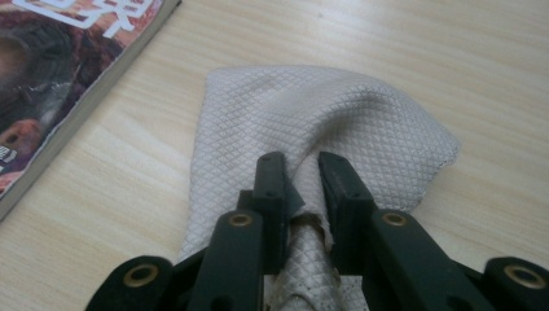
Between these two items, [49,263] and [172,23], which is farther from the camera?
[172,23]

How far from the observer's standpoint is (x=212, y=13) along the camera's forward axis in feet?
0.61

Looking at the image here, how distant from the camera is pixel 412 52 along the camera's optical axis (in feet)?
0.59

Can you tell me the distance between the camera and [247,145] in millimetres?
114

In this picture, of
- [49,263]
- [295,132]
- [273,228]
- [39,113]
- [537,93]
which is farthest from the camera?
[537,93]

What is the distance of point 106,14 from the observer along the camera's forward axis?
173mm

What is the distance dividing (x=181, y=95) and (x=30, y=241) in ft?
0.32

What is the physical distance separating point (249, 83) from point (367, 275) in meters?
0.10

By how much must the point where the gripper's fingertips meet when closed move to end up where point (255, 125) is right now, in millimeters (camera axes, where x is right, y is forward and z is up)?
(-17, 7, 19)

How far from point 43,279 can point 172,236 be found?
0.179 feet

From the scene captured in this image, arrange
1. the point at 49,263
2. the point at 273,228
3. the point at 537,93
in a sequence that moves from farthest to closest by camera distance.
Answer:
the point at 537,93 → the point at 49,263 → the point at 273,228

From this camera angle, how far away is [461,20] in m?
0.19

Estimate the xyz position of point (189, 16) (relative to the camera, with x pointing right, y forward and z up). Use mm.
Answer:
(-56, 185, 92)

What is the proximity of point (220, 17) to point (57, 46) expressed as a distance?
0.319 feet

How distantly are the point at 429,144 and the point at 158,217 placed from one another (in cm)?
12.1

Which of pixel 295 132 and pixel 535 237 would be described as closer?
pixel 295 132

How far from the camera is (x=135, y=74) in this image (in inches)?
6.43

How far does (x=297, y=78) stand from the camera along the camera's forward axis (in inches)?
5.23

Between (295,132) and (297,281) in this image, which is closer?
(297,281)

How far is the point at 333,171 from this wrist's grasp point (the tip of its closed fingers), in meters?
0.03

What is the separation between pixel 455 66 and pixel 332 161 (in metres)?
0.14

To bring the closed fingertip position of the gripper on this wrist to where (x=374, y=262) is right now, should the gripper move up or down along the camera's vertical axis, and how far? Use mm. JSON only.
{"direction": "down", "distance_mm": 19}

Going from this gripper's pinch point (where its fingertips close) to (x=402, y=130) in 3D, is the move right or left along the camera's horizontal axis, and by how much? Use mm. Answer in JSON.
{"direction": "right", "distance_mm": 42}

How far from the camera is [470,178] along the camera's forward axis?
0.476ft

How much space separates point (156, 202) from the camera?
13.3cm

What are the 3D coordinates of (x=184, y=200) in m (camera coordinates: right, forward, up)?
(-0.043, 0.134, -0.021)

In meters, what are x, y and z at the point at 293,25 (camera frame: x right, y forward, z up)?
(0.013, 0.185, 0.086)
